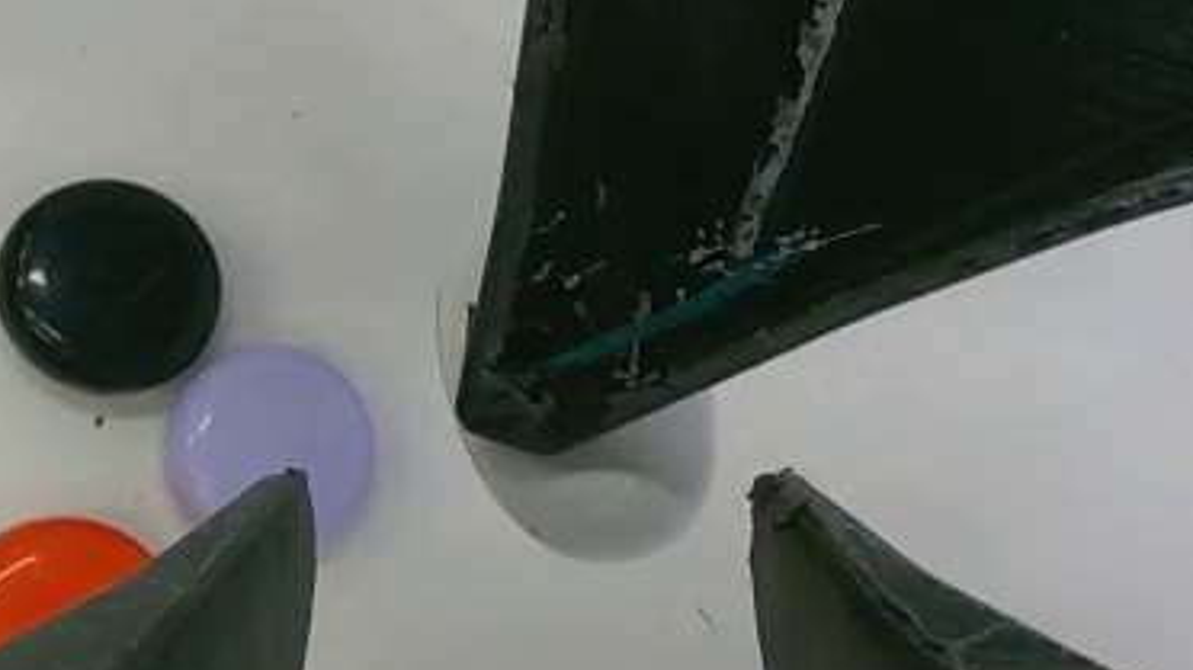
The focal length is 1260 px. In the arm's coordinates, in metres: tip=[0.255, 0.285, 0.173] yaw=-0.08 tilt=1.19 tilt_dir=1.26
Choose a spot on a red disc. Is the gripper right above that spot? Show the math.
Red disc: pixel (40, 569)
Going straight down, the gripper lands at: (182, 579)
Gap right in the image ≈ -0.033 m
Gap up in the image ≈ 0.000 m
Image right, in the arm's axes = (cos(yaw), sin(yaw)) = (cos(-0.08), sin(-0.08)) = (0.997, -0.080)
Image up, in the arm's axes = (-sin(yaw), cos(yaw)) = (0.080, 0.997)
Move = gap right × image right + gap up × image up = -0.033 × (0.997, -0.080) + 0.000 × (0.080, 0.997) = (-0.033, 0.003) m
New position = tip + move = (0.255, 0.285) + (-0.033, 0.003) = (0.222, 0.288) m
Length of the move = √((-0.033)² + 0.003²) = 0.033 m
Lined up (within 0.02 m)? 0.033 ≥ 0.02, so no
